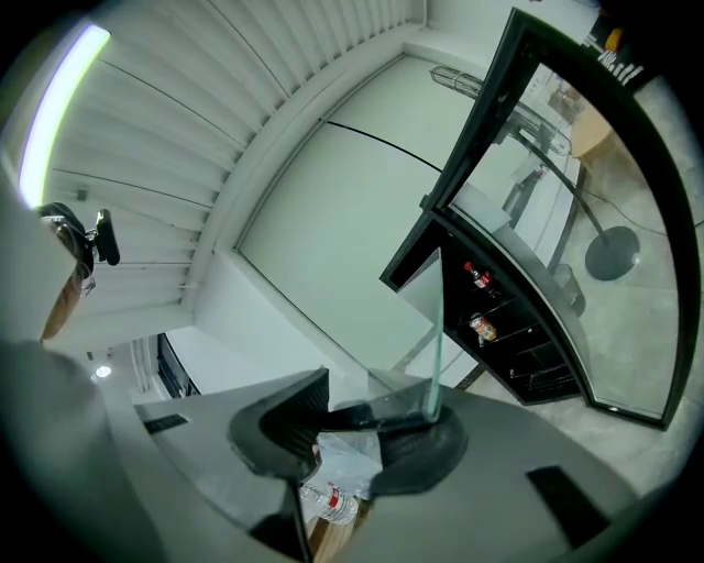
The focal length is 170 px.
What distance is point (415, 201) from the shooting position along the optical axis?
1.141 meters

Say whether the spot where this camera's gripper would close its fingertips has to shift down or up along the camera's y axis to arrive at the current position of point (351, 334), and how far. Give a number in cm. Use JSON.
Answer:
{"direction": "down", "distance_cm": 36.2}

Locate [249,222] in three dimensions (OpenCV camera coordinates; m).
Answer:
(-1.081, -0.648, 1.488)

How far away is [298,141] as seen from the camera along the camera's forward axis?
1.280 m

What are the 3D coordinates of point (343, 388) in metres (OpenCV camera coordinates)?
(-0.082, 0.844, 1.221)

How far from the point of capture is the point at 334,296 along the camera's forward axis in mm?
1354

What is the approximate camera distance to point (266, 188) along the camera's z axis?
4.635 feet

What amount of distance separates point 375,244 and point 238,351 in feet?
5.661

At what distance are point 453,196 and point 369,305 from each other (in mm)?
1077

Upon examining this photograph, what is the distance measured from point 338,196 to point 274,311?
1102mm

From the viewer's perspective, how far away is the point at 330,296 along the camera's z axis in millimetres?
1364

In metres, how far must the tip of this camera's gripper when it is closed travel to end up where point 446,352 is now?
1.201

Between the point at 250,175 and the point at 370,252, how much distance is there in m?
1.306

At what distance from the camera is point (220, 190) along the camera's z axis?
1218 mm

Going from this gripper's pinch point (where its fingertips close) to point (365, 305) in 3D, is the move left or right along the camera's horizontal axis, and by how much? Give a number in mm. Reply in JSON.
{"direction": "right", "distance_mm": 101}

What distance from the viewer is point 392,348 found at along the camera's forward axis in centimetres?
128.3

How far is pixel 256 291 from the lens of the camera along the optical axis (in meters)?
1.329

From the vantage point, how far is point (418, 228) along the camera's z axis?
1.422 ft

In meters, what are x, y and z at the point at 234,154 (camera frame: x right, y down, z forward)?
(-1.102, -1.213, 1.098)

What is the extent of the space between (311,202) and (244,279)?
92.1cm

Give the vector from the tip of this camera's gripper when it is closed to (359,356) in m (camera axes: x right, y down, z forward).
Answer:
(0.053, 0.561, 1.245)

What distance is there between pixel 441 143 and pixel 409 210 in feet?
2.264
